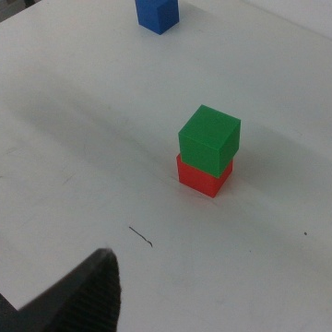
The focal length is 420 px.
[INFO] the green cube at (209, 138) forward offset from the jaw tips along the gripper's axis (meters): 0.322
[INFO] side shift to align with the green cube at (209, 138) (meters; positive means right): -0.006
